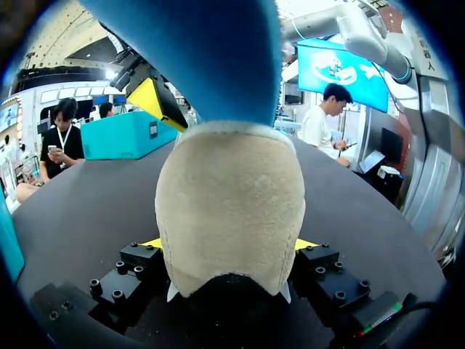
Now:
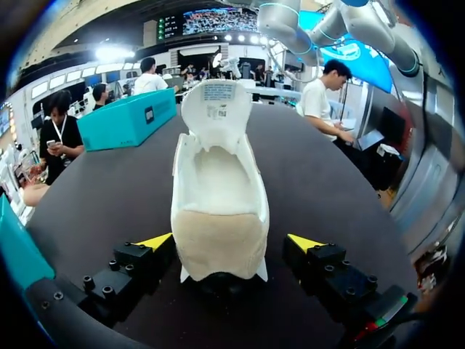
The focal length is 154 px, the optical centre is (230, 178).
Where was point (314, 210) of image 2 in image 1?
[332, 219]
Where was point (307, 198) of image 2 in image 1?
[323, 208]
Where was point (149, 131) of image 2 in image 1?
[152, 146]
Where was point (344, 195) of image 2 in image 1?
[359, 204]
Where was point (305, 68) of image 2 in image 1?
[304, 99]
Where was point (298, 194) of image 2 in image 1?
[313, 205]
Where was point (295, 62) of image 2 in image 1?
[295, 91]
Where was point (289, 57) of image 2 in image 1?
[289, 88]
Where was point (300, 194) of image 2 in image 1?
[315, 205]
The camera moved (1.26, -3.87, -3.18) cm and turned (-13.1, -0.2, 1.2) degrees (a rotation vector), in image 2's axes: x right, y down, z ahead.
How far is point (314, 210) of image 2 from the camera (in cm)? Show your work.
Match in image 1: (332, 219)
Lens distortion: too large to triangulate
Depth ~ 22.3 cm
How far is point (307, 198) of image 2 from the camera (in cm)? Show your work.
Match in image 1: (323, 208)
Lens distortion: too large to triangulate
Depth ~ 24.6 cm
